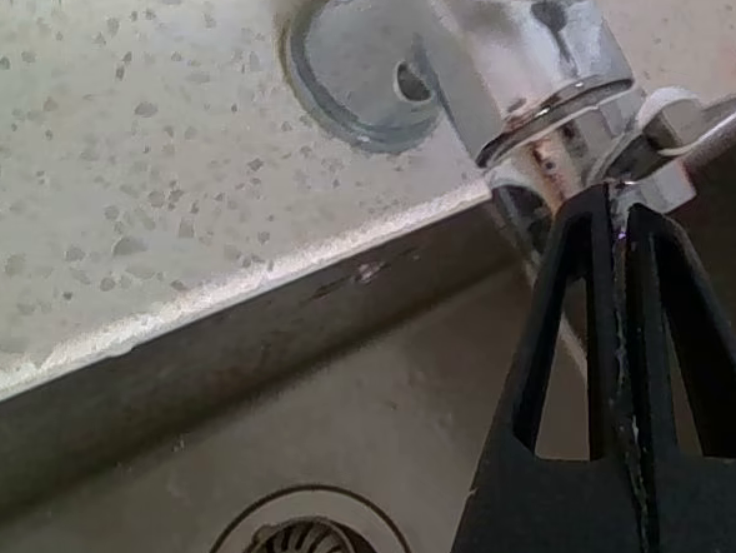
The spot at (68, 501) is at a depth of 15.1 in.
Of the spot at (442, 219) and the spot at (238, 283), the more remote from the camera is the spot at (442, 219).
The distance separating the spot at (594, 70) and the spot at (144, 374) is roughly 5.8 in.
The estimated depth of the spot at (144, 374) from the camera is 9.5 in.
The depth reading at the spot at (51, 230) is 7.7 in.
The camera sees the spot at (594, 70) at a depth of 7.6 in.
